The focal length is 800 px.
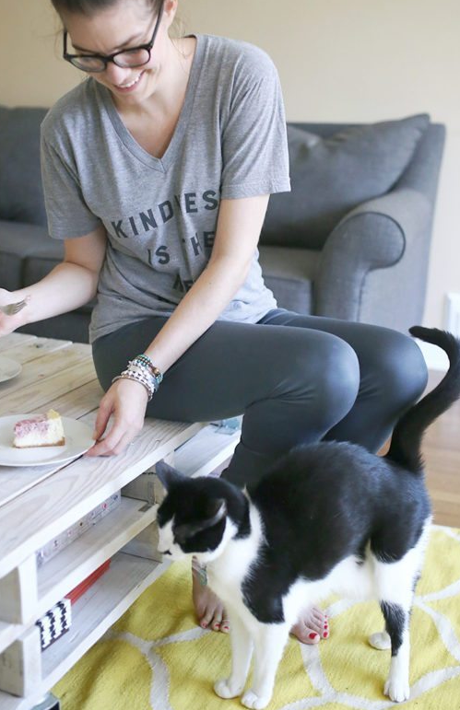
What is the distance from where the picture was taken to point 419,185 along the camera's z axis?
8.32 ft

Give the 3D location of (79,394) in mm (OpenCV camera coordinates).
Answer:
(-263, 69, 1412)

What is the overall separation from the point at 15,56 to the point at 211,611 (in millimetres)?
2779

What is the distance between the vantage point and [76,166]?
136 centimetres

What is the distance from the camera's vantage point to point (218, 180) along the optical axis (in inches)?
52.1

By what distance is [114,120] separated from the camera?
52.5 inches

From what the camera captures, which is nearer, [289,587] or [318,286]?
[289,587]

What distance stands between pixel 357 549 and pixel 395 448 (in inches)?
6.7

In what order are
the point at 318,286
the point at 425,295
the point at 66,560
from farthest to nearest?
the point at 425,295, the point at 318,286, the point at 66,560

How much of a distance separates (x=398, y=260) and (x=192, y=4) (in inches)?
60.2

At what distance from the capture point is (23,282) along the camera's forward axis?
2496 millimetres

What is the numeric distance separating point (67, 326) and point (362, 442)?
4.30 ft

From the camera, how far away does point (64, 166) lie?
137cm

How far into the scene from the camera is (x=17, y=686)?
101cm

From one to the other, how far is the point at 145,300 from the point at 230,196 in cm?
24

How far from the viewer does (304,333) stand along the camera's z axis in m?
1.25

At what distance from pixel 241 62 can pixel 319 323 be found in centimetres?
47

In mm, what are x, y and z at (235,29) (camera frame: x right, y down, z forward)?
(21, -1227, 2976)

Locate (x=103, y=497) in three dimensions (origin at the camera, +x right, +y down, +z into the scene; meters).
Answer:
(-0.17, 0.19, 1.07)

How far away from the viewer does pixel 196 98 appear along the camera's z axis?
51.9 inches

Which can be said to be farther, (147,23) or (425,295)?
(425,295)

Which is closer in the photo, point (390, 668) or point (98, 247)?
point (390, 668)

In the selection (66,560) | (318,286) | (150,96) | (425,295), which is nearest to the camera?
(66,560)
